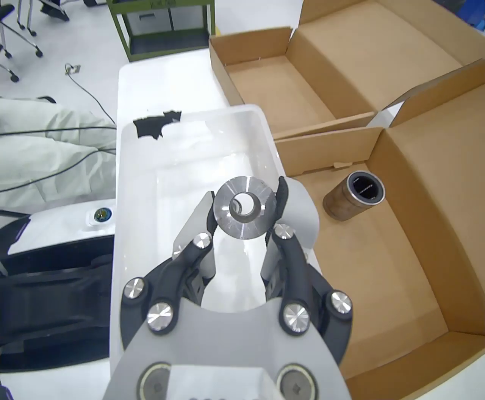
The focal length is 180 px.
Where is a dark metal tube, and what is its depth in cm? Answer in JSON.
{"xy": [361, 191], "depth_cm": 24.6}
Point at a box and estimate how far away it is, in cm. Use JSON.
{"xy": [408, 260], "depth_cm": 25.1}
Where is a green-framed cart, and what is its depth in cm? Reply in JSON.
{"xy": [152, 28], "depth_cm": 131.8}
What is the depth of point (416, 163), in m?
0.240
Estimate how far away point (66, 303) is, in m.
0.472
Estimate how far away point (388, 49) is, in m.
0.321
